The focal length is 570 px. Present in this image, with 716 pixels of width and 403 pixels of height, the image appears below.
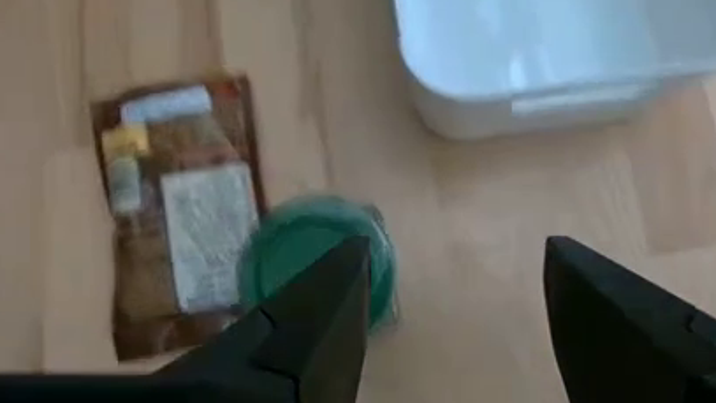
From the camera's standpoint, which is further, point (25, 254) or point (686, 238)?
point (25, 254)

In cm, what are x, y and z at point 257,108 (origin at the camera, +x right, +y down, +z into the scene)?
(-4.9, -4.6, 28.3)

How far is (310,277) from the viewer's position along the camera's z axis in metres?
0.087

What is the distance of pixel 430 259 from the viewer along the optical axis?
26.4cm

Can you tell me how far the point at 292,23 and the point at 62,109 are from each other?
0.402ft

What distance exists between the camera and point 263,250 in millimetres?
163

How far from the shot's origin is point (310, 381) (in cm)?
6.6

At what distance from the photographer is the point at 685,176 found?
0.259 meters

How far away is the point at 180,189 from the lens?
0.267m

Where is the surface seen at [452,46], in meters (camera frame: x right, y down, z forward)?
(0.048, -0.078, 0.280)

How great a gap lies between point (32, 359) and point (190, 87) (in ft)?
0.465

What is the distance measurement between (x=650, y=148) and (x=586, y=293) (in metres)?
0.213

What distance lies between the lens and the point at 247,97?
10.96 inches

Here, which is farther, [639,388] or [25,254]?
[25,254]

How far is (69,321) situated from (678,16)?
31.3 cm

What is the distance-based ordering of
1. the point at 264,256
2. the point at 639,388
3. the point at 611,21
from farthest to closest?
the point at 611,21
the point at 264,256
the point at 639,388

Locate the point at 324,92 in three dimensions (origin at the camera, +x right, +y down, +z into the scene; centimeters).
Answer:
(-1.6, -5.4, 28.2)

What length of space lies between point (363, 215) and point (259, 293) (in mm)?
35

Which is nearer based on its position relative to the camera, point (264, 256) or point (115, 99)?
point (264, 256)

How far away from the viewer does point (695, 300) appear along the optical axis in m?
0.250

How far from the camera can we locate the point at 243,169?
0.270 m

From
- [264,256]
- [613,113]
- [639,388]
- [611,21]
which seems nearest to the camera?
[639,388]

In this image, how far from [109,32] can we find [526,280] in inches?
9.54
